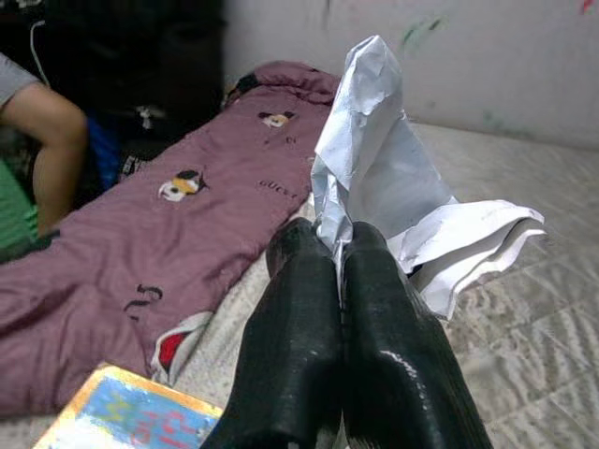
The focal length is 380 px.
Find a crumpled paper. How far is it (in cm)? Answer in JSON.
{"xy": [384, 186], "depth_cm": 13.1}
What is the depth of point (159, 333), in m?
0.527
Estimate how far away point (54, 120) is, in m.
0.987
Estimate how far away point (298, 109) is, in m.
1.240
